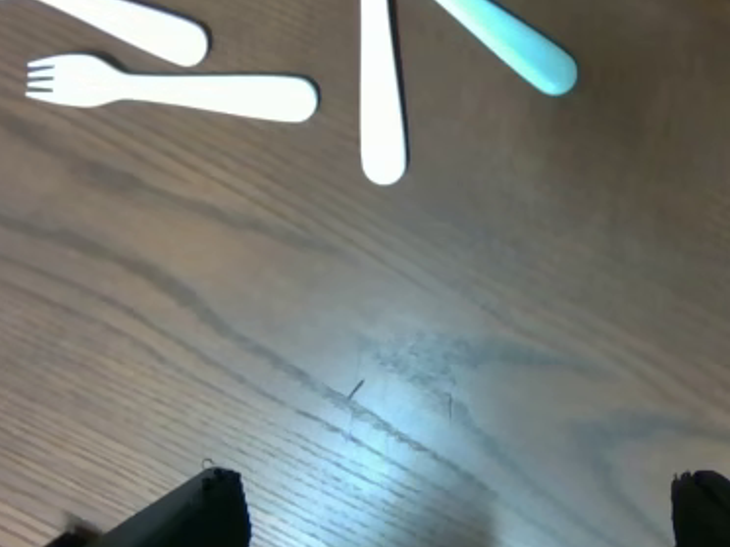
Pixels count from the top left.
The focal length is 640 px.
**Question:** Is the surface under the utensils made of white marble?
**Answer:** No, it's brown wood grain.

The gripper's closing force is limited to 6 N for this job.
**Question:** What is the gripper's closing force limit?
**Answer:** The closing force limit is 6 N.

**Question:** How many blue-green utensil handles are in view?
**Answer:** There is one blue-green handle.

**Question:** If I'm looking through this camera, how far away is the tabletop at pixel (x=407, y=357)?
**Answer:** about 33.0 cm

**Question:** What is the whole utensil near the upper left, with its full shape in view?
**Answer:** A white fork.

